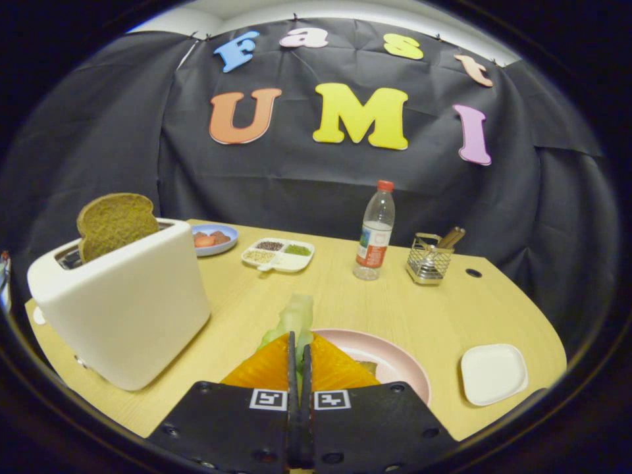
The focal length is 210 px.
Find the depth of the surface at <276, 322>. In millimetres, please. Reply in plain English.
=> The scene depth at the surface at <276, 322> is 293 millimetres.
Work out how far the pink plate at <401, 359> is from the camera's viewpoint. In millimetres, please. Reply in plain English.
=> From the lens, the pink plate at <401, 359> is about 205 millimetres away.
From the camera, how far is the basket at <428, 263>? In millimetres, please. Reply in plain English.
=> The camera is separated from the basket at <428, 263> by 435 millimetres.
